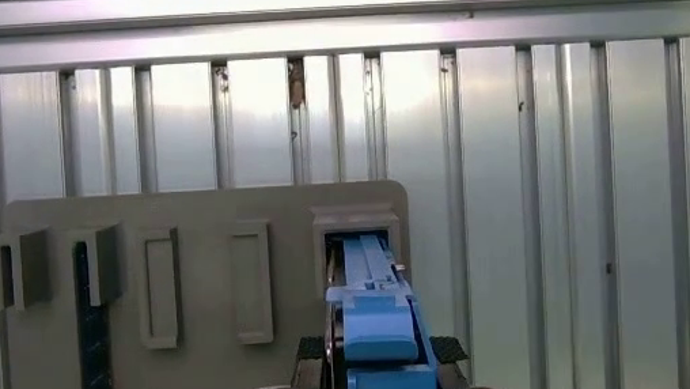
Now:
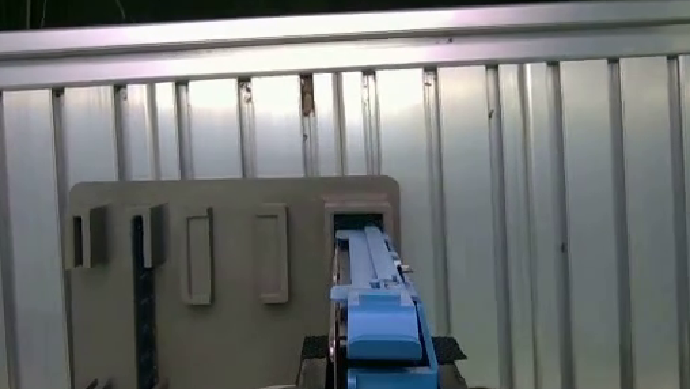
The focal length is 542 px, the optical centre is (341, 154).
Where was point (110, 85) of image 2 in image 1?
[55, 70]
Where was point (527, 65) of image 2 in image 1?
[566, 46]
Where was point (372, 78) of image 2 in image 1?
[377, 62]
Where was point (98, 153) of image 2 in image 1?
[41, 159]
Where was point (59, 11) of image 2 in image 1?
hidden
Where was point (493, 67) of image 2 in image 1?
[525, 48]
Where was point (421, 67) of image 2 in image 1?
[437, 48]
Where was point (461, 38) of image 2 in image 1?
[484, 13]
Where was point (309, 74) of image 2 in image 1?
[298, 56]
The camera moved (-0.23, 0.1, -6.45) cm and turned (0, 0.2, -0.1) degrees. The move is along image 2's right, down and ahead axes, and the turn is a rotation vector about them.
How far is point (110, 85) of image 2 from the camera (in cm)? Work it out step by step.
Match in image 1: (55, 70)
Lens distortion: small
Without the rotation = (55, 70) rotated by (0, -0.2, 0.1) degrees = (53, 69)
Shift in x = 53 - 110 = -57 px
Pixels from centre = 53 - 341 = -288 px
Depth = (focal length * move right - pixels from centre * move ahead) / shift = (542 * (-0.23) - (-288) * (-6.45)) / (-57) = (-124.66 - 1857.6) / (-57) = -1982.26 / (-57) = 34.8 cm
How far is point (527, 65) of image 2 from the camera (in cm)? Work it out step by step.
Match in image 1: (566, 46)
Lens distortion: small
Without the rotation = (566, 46) rotated by (0, -0.2, 0.1) degrees = (564, 47)
Shift in x = 564 - 527 = 37 px
Pixels from centre = 564 - 341 = 223 px
Depth = (focal length * move right - pixels from centre * move ahead) / shift = (542 * (-0.23) - 223 * (-6.45)) / 37 = (-124.66 - (-1438.35)) / 37 = 1313.69 / 37 = 35.5 cm
